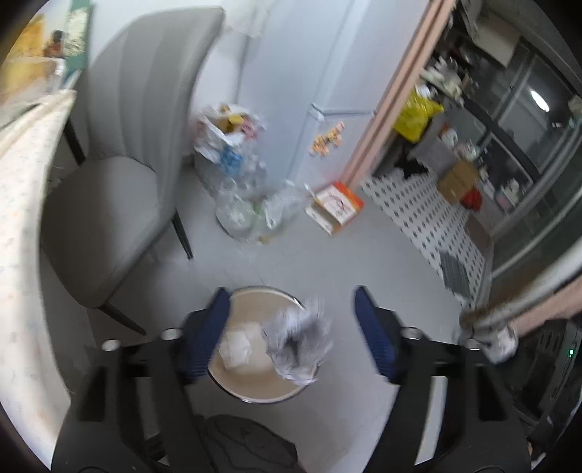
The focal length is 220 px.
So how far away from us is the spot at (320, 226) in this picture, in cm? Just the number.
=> 118.2
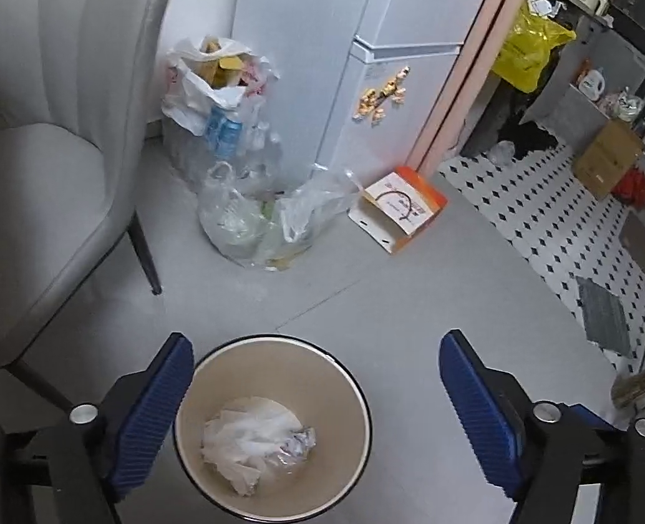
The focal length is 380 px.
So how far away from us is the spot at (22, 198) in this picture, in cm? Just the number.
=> 47.1
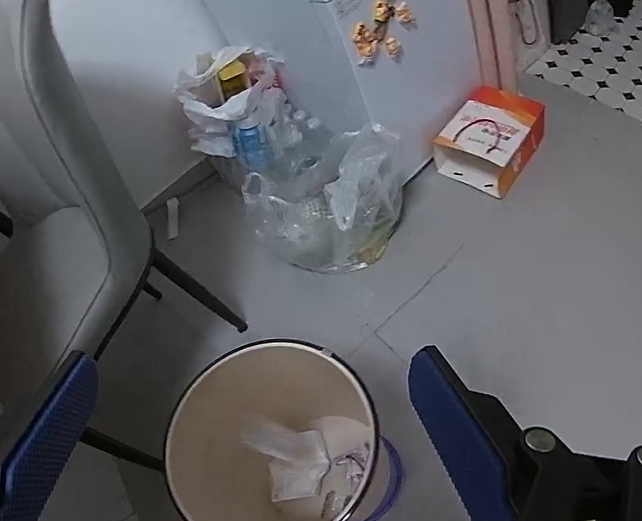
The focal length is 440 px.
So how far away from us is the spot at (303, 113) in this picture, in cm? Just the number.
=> 107.4
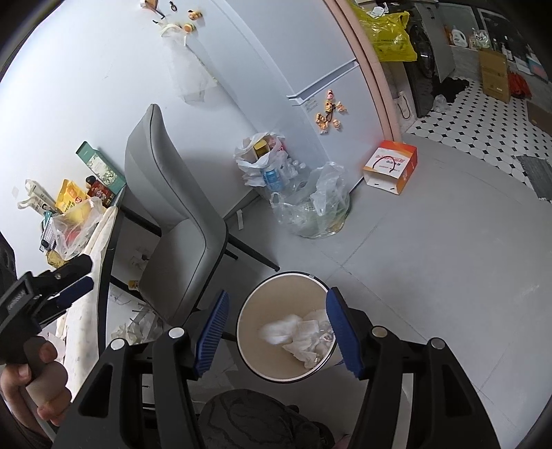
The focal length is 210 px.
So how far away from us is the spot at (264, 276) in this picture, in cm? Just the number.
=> 105.5
